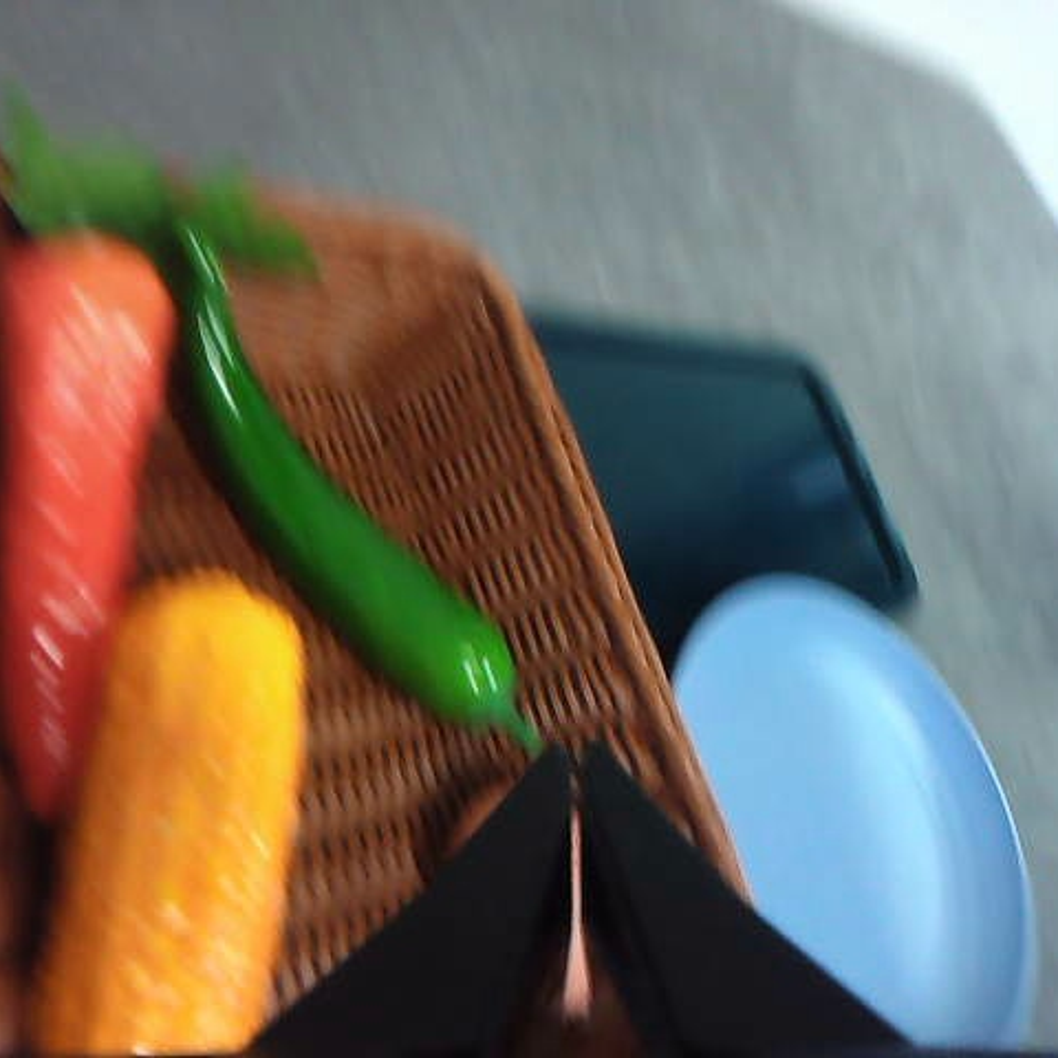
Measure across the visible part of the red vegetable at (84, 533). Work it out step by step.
Physical size ≈ 12.9 cm
Edges: (83, 759), (87, 235)
Apparent size = √((87 - 83)² + (759 - 235)²) = 524 px
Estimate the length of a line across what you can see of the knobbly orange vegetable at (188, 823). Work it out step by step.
Physical size ≈ 4.4 cm
Edges: (80, 802), (290, 843)
Apparent size = √((290 - 80)² + (843 - 802)²) = 214 px
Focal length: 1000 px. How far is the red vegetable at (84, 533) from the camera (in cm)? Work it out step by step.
Depth = focal length × physical size / apparent size = 1000 × 12.9 / 524 = 24.6 cm
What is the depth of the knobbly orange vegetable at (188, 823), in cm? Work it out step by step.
Depth = focal length × physical size / apparent size = 1000 × 4.4 / 214 = 20.6 cm
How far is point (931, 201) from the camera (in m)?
0.834
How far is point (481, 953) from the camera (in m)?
0.079
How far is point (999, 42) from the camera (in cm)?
101.9
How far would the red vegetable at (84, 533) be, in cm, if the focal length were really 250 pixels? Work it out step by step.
Depth = focal length × physical size / apparent size = 250 × 12.9 / 524 = 6.2 cm
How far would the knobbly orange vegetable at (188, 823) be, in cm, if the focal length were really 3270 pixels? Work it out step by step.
Depth = focal length × physical size / apparent size = 3270 × 4.4 / 214 = 67.2 cm
